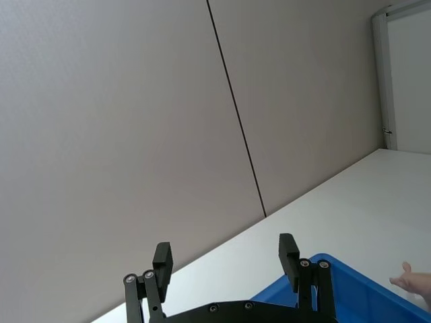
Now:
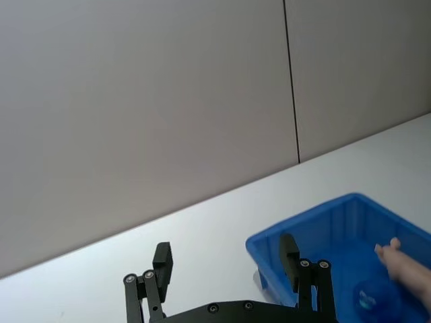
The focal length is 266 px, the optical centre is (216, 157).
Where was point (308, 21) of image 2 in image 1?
[250, 86]
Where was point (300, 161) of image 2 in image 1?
[266, 215]
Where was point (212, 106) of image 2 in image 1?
[169, 176]
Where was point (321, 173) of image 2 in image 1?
[287, 227]
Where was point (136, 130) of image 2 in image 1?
[89, 213]
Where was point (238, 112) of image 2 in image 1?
[195, 178]
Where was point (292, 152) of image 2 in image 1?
[257, 207]
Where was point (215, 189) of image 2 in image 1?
[183, 260]
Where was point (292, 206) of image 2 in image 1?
[263, 269]
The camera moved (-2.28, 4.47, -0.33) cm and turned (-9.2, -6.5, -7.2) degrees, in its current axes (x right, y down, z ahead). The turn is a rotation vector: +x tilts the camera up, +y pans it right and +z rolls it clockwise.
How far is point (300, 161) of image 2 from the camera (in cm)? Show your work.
In image 1: (266, 215)
Lens distortion: small
Corrected for the turn = (266, 215) rotated by (9.2, 6.5, 7.2) degrees = (291, 180)
Parallax in y = 180 - 161 = 19 px
Pixels from centre = 180 - 157 = 23 px
Depth = (focal length * move down - pixels from centre * move ahead) / parallax = (266 * 4.47 - 23 * (-0.33)) / 19 = (1189.02 - (-7.59)) / 19 = 1196.61 / 19 = 63.0 cm
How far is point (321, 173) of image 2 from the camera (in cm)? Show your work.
In image 1: (287, 227)
Lens distortion: small
Corrected for the turn = (287, 227) rotated by (9.2, 6.5, 7.2) degrees = (311, 195)
Parallax in y = 195 - 173 = 22 px
Pixels from centre = 195 - 157 = 38 px
Depth = (focal length * move down - pixels from centre * move ahead) / parallax = (266 * 4.47 - 38 * (-0.33)) / 22 = (1189.02 - (-12.54)) / 22 = 1201.56 / 22 = 54.6 cm
